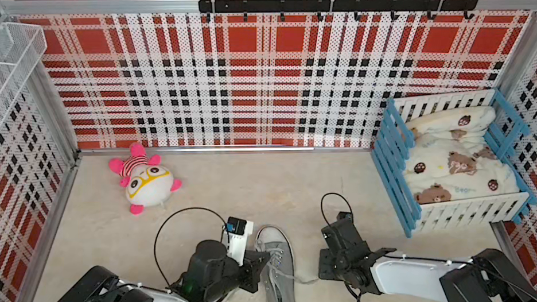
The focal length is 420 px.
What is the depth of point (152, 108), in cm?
119.4
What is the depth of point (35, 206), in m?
1.10
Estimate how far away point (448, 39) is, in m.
1.01
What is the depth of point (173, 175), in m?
1.12
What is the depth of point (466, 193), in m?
1.02
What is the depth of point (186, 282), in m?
0.75
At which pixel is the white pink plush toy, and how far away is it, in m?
(147, 181), 1.065 m
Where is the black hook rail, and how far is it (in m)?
(431, 6), 0.902 m
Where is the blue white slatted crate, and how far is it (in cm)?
(445, 161), 105.8 cm
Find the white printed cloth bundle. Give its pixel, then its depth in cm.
(447, 158), 106.4 cm
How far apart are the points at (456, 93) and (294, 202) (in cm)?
51.8
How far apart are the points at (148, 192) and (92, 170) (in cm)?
24.6
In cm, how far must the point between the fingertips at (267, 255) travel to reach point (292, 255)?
9.0
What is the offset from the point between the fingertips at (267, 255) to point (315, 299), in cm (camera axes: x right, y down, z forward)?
11.0, 10.3, 2.7
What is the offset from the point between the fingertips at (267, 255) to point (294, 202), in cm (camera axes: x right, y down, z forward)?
7.6, -11.2, 19.2
